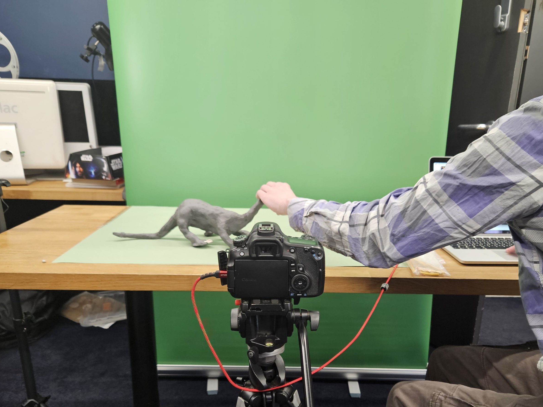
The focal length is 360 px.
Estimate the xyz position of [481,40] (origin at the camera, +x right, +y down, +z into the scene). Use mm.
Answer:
(944, -733, 1643)

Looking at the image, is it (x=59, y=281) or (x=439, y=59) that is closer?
(x=59, y=281)

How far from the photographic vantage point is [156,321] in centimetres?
162

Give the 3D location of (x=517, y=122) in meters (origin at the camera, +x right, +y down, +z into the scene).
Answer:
(0.39, -0.13, 0.58)

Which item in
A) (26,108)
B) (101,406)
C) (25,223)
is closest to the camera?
(25,223)

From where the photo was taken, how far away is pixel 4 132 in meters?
1.71

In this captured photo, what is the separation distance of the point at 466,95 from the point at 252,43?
1.05 metres

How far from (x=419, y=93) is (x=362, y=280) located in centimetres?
87

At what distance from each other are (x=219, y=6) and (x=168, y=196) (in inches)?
29.1

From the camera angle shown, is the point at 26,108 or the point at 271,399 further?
the point at 26,108

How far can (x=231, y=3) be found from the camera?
4.26 feet

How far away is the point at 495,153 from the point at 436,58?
923 mm

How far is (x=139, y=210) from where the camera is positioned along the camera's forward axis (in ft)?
4.56

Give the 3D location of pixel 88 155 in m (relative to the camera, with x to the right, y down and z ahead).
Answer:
(-0.88, -0.23, 1.73)

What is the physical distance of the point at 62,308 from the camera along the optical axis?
80.3 inches

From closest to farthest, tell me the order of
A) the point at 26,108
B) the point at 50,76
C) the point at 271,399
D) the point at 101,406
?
1. the point at 271,399
2. the point at 101,406
3. the point at 26,108
4. the point at 50,76

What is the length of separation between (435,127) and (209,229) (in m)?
0.96

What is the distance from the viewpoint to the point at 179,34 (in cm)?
132

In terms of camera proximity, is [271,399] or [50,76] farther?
[50,76]

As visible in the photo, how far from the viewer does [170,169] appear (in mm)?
1446

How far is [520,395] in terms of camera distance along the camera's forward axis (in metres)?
0.70

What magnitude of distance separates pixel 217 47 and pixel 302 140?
1.55 ft

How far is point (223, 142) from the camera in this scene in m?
1.44
